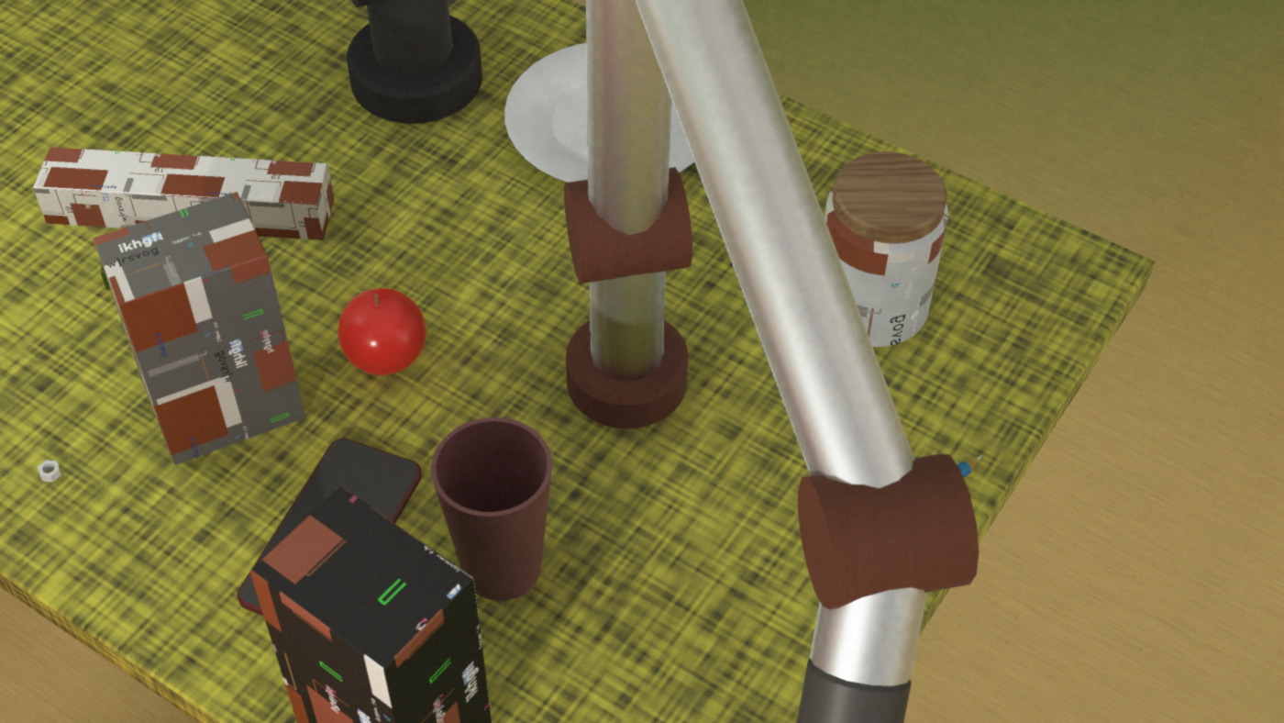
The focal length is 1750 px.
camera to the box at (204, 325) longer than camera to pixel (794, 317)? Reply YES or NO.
YES
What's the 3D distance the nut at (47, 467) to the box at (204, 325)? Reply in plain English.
178 mm
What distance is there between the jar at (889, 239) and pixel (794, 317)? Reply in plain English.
Around 356 mm, point to point.
